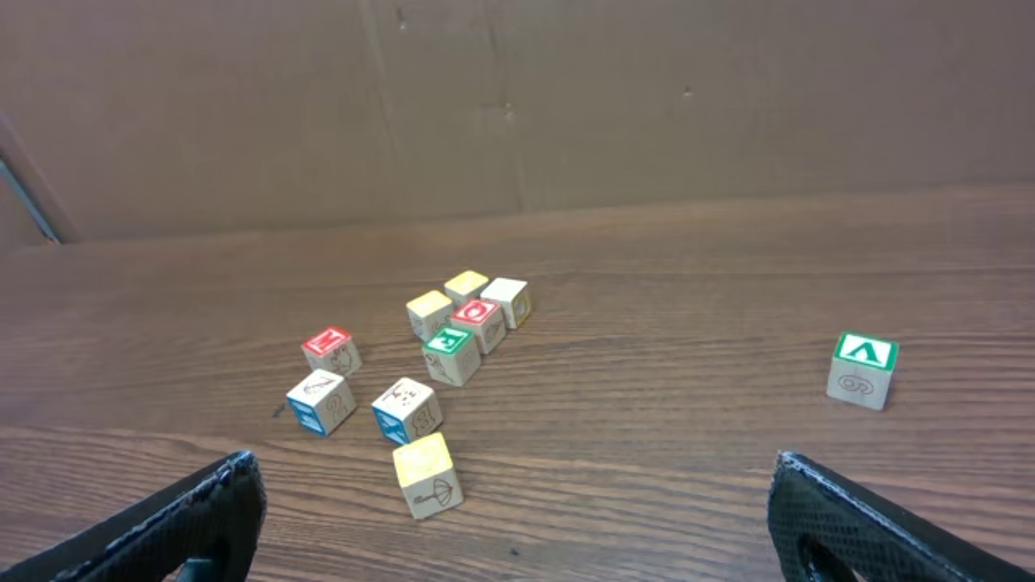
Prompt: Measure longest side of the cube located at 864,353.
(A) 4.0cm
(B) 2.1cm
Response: (A)

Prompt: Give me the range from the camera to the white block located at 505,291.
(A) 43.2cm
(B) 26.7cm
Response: (A)

